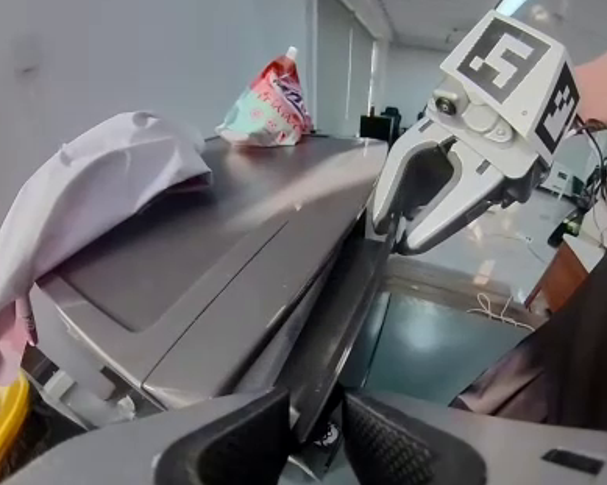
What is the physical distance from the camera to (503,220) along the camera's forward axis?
101.08 inches

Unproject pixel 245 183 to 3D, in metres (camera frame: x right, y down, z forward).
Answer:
(-0.067, -0.070, 0.270)

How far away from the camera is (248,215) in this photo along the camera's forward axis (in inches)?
7.78

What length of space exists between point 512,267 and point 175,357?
2.594m

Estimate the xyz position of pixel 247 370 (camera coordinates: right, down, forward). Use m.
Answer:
(-0.024, 0.053, 0.088)

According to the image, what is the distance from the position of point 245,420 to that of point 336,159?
0.351 m

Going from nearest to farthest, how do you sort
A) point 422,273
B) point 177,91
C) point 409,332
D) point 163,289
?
point 163,289
point 177,91
point 409,332
point 422,273

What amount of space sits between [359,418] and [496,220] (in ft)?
11.642

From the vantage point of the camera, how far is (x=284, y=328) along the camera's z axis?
11.3cm

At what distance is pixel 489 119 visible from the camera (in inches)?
5.40

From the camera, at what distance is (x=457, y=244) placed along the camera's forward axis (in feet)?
6.869

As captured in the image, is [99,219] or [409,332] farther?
[409,332]

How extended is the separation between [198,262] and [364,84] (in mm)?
4871

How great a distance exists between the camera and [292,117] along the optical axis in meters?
0.460

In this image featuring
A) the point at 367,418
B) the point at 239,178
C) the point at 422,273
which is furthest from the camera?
the point at 422,273

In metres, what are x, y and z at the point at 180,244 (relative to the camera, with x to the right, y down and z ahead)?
(-0.091, 0.000, 0.165)

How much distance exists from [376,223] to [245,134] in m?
0.321

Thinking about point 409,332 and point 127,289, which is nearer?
point 127,289

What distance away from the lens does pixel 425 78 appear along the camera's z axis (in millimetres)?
4135

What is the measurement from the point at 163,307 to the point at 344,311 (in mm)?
101

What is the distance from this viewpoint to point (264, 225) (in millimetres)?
183

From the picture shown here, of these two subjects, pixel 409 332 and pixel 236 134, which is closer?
pixel 236 134

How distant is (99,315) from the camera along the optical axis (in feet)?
0.349
